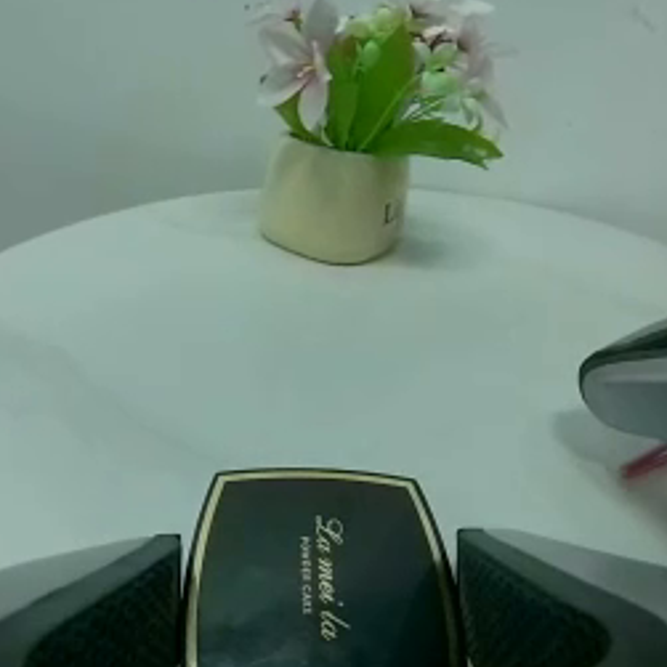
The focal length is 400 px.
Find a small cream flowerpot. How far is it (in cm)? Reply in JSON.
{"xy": [328, 203], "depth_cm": 25.7}
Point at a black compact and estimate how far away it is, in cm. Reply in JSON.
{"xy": [322, 615], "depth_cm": 8.7}
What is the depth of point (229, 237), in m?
0.296
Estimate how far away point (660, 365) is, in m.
0.117
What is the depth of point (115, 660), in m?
0.064
